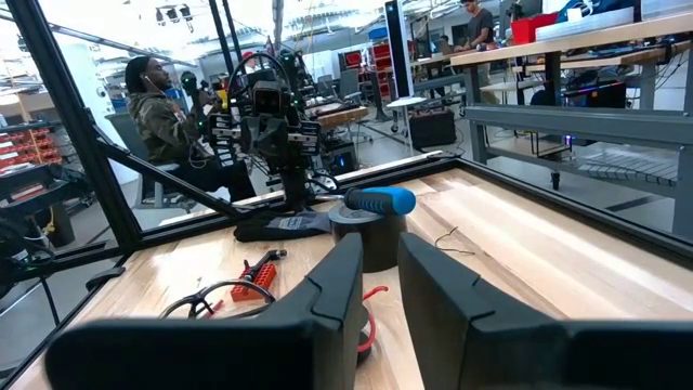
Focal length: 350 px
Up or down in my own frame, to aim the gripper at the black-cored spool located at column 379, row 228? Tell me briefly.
Move down.
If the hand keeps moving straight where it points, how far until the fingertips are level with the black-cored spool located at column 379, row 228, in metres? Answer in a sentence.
To be level with the black-cored spool located at column 379, row 228, the gripper must still advance 0.295 m.
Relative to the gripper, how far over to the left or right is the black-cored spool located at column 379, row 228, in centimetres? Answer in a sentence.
Measured sideways from the fingers, the position of the black-cored spool located at column 379, row 228 is 3.2 cm to the right.
